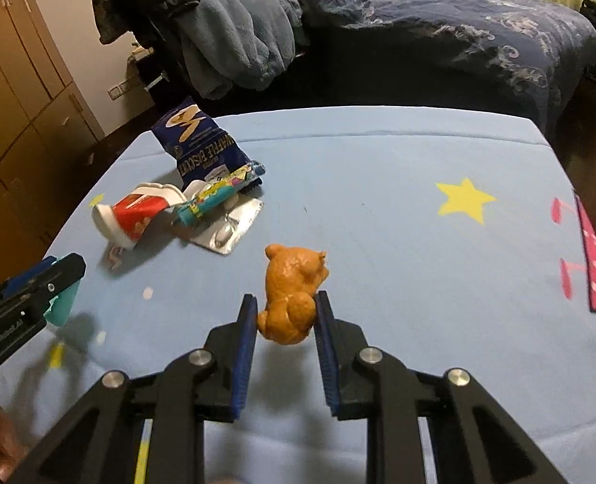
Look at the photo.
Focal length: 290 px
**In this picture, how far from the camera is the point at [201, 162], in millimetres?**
254 mm

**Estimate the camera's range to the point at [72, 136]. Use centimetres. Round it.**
97 cm

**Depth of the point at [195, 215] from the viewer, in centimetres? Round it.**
22 cm

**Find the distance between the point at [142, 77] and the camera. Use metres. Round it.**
1.33 m

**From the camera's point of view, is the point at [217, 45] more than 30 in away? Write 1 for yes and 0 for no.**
0

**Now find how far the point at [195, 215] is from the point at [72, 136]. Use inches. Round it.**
51 in

